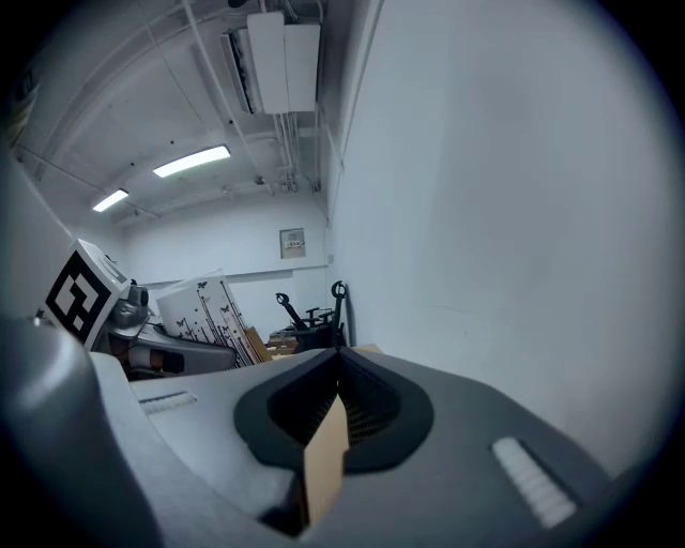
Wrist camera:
Q1. What distance is the spot at pixel (265, 321) from the camera at? Reply in plain English.
A1. It's 2818 millimetres away.

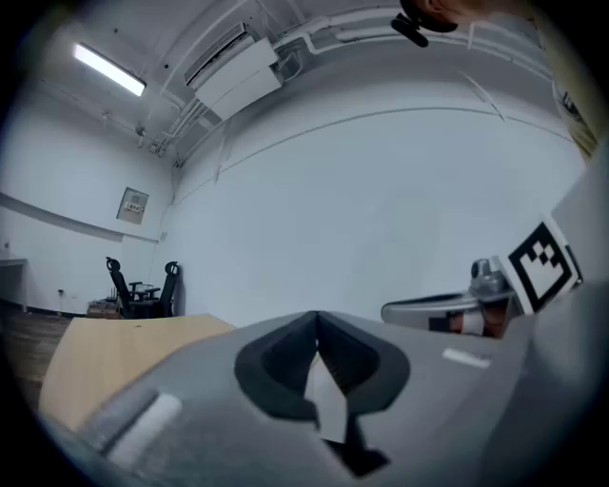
Q2. What distance is the spot at pixel (188, 265) from the camera at? Reply in plain English.
A2. It's 1259 millimetres away.

